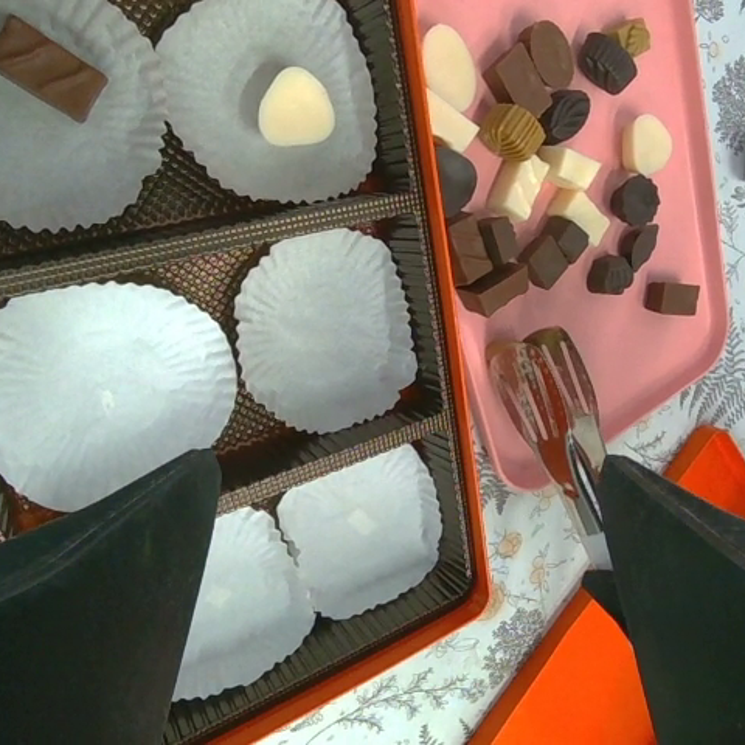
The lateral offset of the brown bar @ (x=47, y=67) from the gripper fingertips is 0.13 meters to the left.
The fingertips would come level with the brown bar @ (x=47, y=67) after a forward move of 0.16 meters.
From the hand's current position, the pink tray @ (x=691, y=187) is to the right.
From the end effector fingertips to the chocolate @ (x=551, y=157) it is 0.26 meters.
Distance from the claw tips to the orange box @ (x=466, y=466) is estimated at 0.18 meters.
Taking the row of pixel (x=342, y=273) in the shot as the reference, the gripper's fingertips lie below it.
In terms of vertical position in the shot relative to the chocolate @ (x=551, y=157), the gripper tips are further down.
